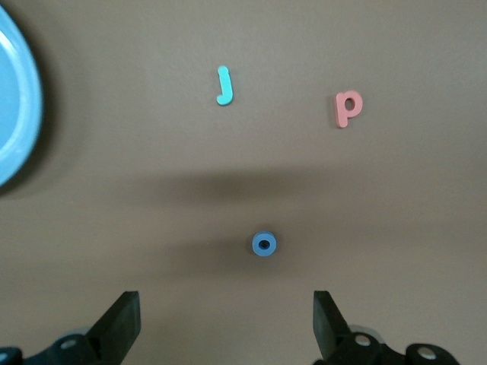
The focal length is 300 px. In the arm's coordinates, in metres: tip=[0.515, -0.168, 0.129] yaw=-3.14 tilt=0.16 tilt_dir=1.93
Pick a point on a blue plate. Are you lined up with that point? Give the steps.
Blue plate: pixel (20, 95)
Going straight down, the gripper lands at: (227, 216)
Error right in the picture ≈ -0.175 m
Error up in the picture ≈ 0.119 m
Picture right, in the arm's axes = (cos(yaw), sin(yaw)) = (cos(-3.14), sin(-3.14)) = (-1.000, -0.002)
Picture up, in the arm's axes = (-sin(yaw), cos(yaw)) = (0.002, -1.000)
Move = error right × picture right + error up × picture up = -0.175 × (-1.000, -0.002) + 0.119 × (0.002, -1.000) = (0.175, -0.119) m
Goal = tip + move = (0.515, -0.168) + (0.175, -0.119) = (0.690, -0.287) m
Length of the move = √(0.175² + (-0.119)²) = 0.212 m
Lined up (within 0.02 m)? 0.212 ≥ 0.02, so no
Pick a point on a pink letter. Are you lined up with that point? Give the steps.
Pink letter: pixel (342, 113)
Going straight down, the gripper lands at: (227, 216)
Error right in the picture ≈ 0.114 m
Error up in the picture ≈ 0.098 m
Picture right, in the arm's axes = (cos(yaw), sin(yaw)) = (cos(-3.14), sin(-3.14)) = (-1.000, -0.002)
Picture up, in the arm's axes = (-sin(yaw), cos(yaw)) = (0.002, -1.000)
Move = error right × picture right + error up × picture up = 0.114 × (-1.000, -0.002) + 0.098 × (0.002, -1.000) = (-0.114, -0.098) m
Goal = tip + move = (0.515, -0.168) + (-0.114, -0.098) = (0.401, -0.266) m
Length of the move = √((-0.114)² + (-0.098)²) = 0.150 m
Lined up (within 0.02 m)? 0.150 ≥ 0.02, so no
